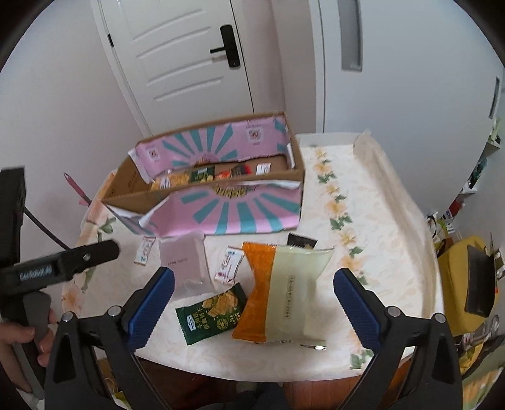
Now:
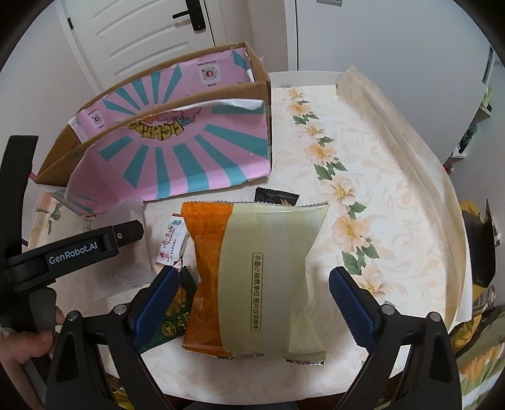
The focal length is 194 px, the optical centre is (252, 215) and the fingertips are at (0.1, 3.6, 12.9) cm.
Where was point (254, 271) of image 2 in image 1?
[289, 285]
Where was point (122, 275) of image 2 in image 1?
[189, 286]
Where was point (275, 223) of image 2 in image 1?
[300, 260]
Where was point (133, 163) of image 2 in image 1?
[204, 209]
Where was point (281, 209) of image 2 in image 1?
[304, 251]
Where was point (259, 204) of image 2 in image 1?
[292, 248]
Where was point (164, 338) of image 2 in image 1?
[218, 331]
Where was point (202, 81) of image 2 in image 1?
[249, 140]
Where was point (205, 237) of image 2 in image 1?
[261, 265]
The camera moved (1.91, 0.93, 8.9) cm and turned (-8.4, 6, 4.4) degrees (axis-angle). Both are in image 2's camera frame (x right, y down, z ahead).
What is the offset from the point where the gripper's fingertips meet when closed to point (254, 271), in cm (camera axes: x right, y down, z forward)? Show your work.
In image 1: (289, 285)
Lens distortion: too large to triangulate
Depth by eye ≈ 9.7 cm
Right of the camera = (x - centre x) * depth / focal length = (254 - 252) * 9.7 / 194 = 0.1 cm
Down from the camera = (y - centre y) * depth / focal length = (271 - 215) * 9.7 / 194 = 2.8 cm
From the fingertips = (right, down, depth) - fingertips = (0.1, 2.8, 9.7) - (0.1, 3.6, 12.9) = (0.0, -0.8, -3.2) cm
Between the fingers? maybe
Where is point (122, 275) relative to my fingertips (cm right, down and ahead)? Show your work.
In image 1: (189, 286)
Lens distortion: too large to triangulate
Depth by eye ≈ 13.6 cm
Right of the camera ≈ -11.4 cm
Down from the camera ≈ 5.3 cm
From the fingertips = (right, down, depth) - fingertips = (-11.4, 5.3, 13.6) - (0.1, 3.6, 12.9) = (-11.5, 1.7, 0.7) cm
Between the fingers? no
